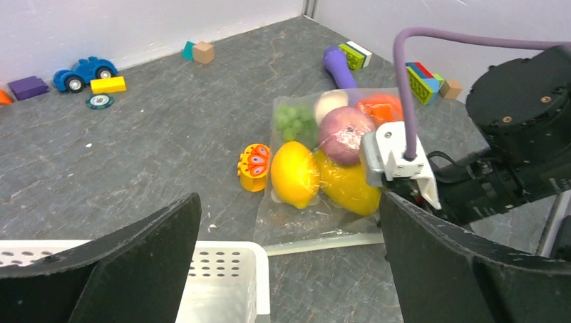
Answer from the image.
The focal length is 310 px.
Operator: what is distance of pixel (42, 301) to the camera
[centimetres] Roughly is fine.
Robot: 6 cm
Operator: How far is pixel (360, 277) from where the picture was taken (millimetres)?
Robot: 369 mm
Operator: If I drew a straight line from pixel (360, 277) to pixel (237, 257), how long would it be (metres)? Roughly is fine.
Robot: 0.16 m
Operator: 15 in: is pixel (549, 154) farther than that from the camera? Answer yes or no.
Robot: no
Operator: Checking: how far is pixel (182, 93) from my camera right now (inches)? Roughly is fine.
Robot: 22 in
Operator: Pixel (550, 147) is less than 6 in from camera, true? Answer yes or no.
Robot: no
